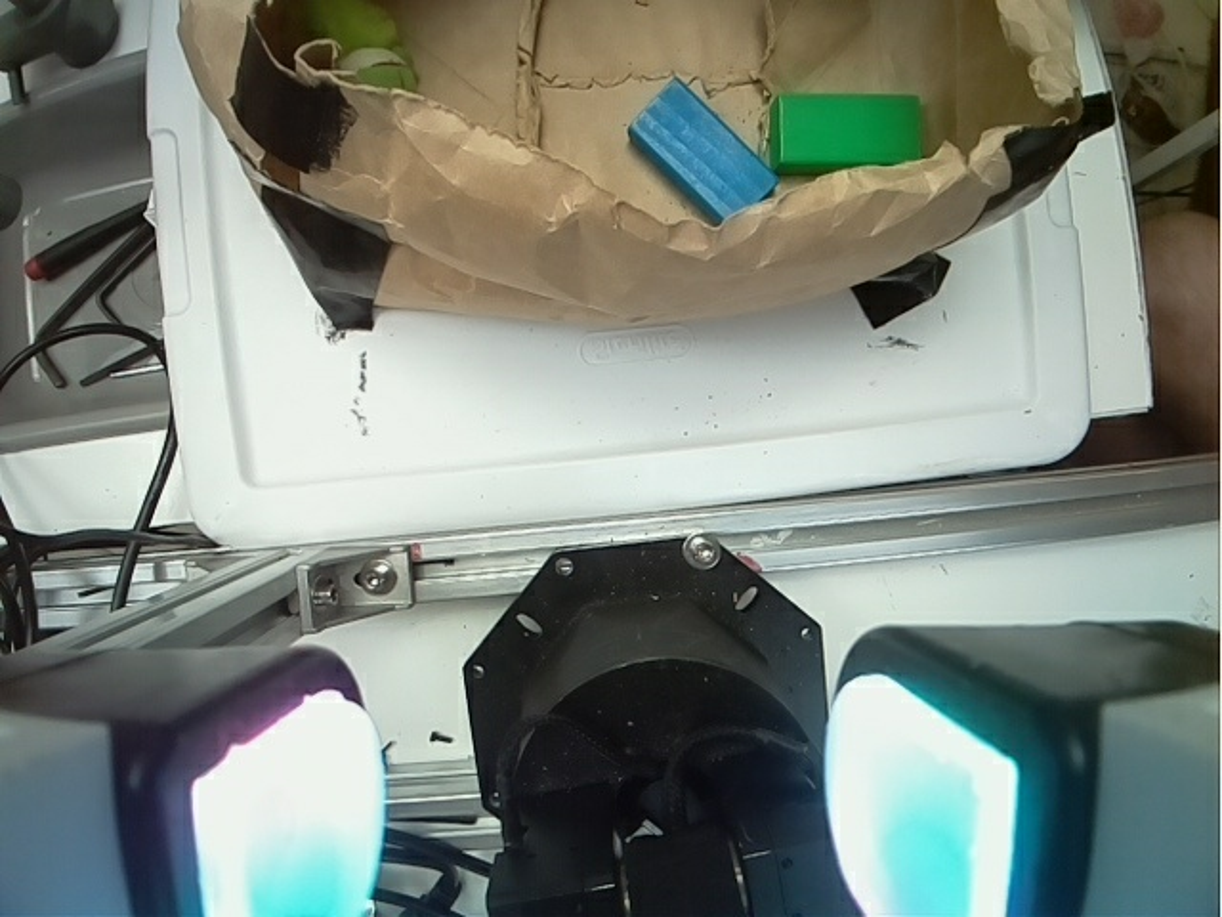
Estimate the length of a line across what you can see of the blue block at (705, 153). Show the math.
True size ≈ 3.5 cm
Edges: (674, 184), (731, 128)
Size in the image = √((731 - 674)² + (184 - 128)²) = 80 px
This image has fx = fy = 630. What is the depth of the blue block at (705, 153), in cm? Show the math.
Depth = focal length × true size / size in the image = 630 × 3.5 / 80 = 27.6 cm
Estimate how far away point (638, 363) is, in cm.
28.9
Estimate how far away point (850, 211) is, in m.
0.162
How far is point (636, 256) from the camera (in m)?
0.168
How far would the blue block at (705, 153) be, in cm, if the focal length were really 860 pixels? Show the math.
Depth = focal length × true size / size in the image = 860 × 3.5 / 80 = 37.6 cm
